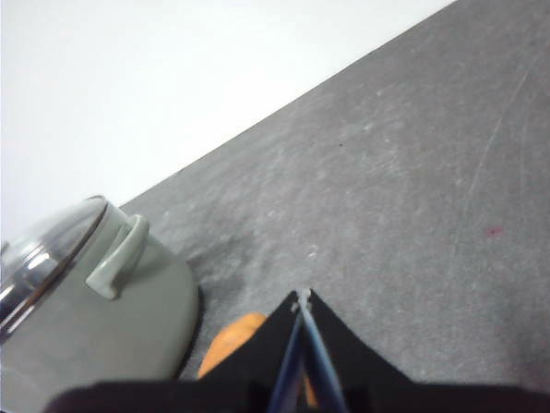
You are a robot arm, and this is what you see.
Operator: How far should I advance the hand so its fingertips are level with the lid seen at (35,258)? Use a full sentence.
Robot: Only counting the approach direction, the lid seen at (35,258) is forward of the fingertip plane by 282mm.
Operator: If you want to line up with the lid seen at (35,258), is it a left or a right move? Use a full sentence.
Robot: To reach the lid seen at (35,258), the hand has to go left.
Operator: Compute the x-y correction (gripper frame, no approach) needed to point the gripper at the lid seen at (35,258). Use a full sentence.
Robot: The sideways and vertical offset from the gripper's axis to the lid seen at (35,258) is 281mm left and 124mm down.
